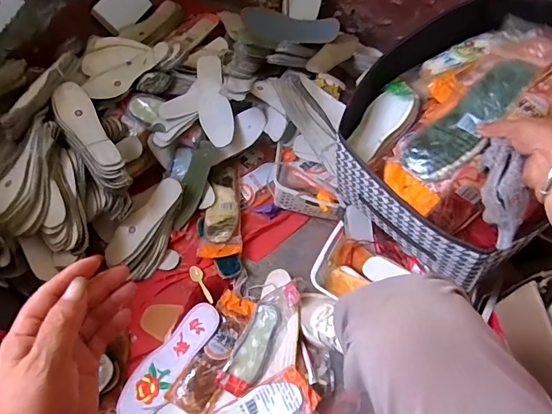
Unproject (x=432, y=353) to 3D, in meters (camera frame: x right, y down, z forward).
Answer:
(0.125, 0.118, 0.337)

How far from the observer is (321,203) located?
0.86 metres

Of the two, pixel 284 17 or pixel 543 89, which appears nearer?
pixel 543 89

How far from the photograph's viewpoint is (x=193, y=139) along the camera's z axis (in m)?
0.92

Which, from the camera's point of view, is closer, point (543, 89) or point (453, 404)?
point (453, 404)

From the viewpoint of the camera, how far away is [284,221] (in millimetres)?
928

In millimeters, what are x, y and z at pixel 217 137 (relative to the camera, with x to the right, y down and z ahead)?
(-124, -149, 896)

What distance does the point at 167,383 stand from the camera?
0.77m

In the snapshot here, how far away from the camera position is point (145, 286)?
2.919 feet

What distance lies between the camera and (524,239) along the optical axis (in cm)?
54.2

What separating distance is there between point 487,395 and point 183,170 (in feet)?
2.48

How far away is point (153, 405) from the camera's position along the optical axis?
74.9 cm

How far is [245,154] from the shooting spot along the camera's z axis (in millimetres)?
1018

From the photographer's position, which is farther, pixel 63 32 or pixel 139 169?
pixel 63 32

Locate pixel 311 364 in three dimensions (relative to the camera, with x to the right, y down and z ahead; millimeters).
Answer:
(64, 288, 768)

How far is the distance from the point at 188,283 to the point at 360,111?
18.87 inches

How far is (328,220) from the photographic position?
3.001ft

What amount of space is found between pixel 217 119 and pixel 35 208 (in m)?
0.39

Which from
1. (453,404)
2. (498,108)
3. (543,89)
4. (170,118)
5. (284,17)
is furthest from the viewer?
(284,17)

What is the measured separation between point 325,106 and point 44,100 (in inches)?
22.30

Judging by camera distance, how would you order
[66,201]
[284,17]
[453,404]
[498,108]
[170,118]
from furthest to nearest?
[284,17] > [170,118] > [66,201] > [498,108] > [453,404]

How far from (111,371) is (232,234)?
0.35 metres
